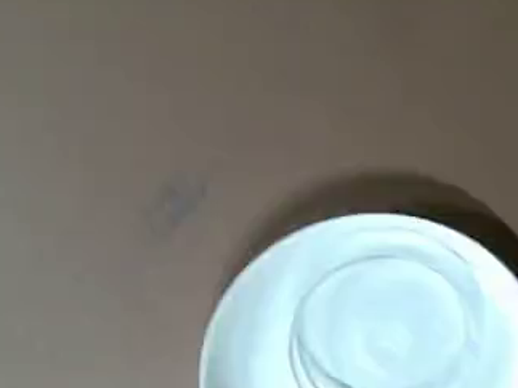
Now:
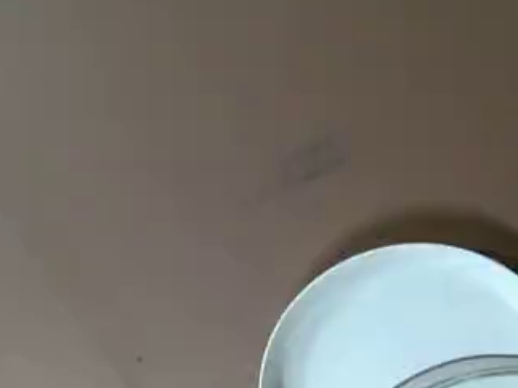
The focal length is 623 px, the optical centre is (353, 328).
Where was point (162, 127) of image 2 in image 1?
[8, 232]
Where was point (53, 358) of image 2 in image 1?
out of view
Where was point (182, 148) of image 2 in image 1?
[36, 245]
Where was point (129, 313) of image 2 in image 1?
out of view
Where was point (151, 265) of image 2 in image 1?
[59, 372]
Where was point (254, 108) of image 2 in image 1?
[88, 175]
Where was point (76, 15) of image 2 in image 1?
out of view
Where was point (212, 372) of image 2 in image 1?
out of view
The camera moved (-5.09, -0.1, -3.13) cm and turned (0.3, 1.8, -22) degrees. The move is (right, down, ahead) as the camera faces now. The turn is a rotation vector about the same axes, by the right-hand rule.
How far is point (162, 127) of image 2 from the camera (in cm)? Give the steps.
In image 1: (8, 232)
Lens distortion: small
Without the rotation = (8, 232) rotated by (-0.3, -1.8, 22) degrees = (45, 106)
Shift in x = 45 - 162 = -117 px
Pixels from centre = 45 - 353 = -308 px
Depth = (focal length × move right - pixels from centre × move ahead) / shift = (623 × (-5.09) - (-308) × (-3.13)) / (-117) = (-3171.07 - 964.04) / (-117) = -4135.11 / (-117) = 35.3 cm
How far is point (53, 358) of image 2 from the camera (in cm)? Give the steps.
In image 1: out of view, so can't triangulate
Depth by eye ≈ 38.6 cm
